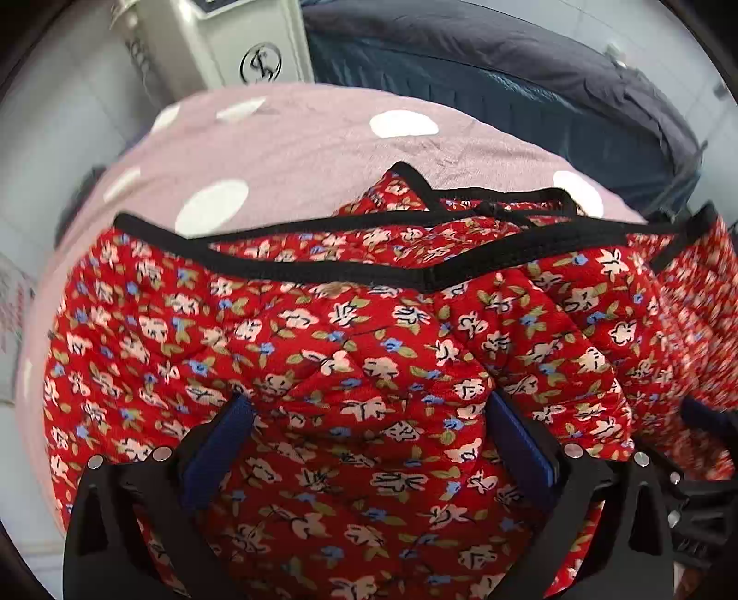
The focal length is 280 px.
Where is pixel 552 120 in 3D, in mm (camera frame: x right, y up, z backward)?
(519, 533, -543)

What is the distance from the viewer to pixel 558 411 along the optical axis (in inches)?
3.63

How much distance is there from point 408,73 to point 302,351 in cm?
103.6

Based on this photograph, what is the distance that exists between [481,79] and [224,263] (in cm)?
88.9

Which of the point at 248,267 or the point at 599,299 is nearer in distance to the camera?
the point at 599,299

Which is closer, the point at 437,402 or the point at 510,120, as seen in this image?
the point at 437,402

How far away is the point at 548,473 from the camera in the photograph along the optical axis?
5.8cm

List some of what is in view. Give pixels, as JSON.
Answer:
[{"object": "round black emblem", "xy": [260, 62]}]

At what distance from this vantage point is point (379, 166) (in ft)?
0.805

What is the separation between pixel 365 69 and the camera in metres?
0.790

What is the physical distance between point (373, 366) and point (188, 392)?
83mm

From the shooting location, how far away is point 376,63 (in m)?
0.743

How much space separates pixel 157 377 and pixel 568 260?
19.6 centimetres

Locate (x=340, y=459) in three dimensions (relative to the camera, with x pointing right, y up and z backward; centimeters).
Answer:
(-1.1, -5.8, -9.8)

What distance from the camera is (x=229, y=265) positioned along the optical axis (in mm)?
147

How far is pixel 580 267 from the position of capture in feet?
0.325

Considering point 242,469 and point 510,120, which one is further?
point 510,120

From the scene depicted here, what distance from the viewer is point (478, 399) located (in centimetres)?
10.2
